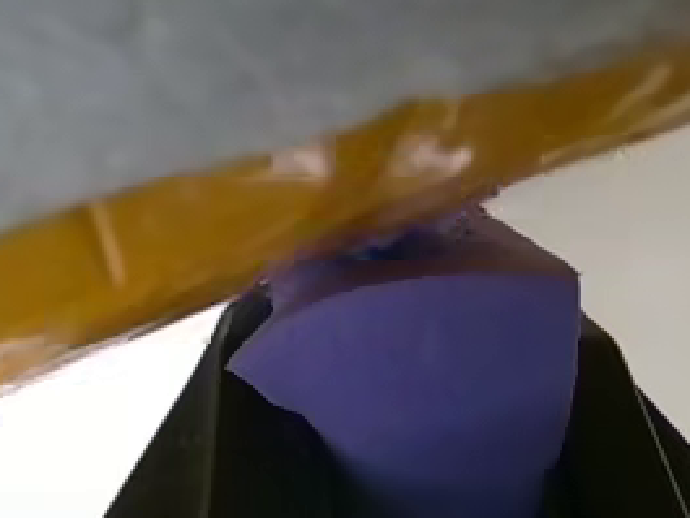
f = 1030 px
how far apart the purple knob @ (423, 376) and pixel (326, 454)
0.9 cm.

Find the depth of pixel (404, 290).
6.5 cm.

What's the distance to the purple knob @ (423, 376) from the camera position?
6.8 cm.

What is the distance between the camera and pixel (292, 308)?
6.7 cm.

